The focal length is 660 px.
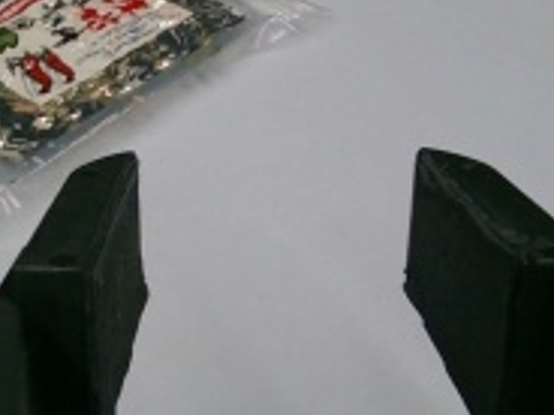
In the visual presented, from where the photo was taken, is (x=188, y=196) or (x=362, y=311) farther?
(x=188, y=196)

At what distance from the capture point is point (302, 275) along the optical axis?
0.898ft

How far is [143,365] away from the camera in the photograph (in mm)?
240

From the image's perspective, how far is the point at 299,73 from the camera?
14.72 inches

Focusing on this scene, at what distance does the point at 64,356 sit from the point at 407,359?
19.6 centimetres

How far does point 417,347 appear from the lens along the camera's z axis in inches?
9.97

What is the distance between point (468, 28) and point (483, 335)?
14.72 inches

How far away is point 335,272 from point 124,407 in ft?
0.33

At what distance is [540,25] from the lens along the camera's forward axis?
16.73 inches

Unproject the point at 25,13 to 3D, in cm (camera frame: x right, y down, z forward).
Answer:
(-15.3, -11.8, 37.7)

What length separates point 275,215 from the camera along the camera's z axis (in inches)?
11.64

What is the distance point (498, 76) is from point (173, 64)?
18.6cm

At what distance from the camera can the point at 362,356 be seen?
0.25m

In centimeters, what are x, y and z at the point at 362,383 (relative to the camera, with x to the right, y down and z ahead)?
(3.0, 6.2, 24.1)

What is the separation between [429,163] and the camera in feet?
0.32

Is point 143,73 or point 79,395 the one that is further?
point 143,73

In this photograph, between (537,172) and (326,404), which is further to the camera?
(537,172)
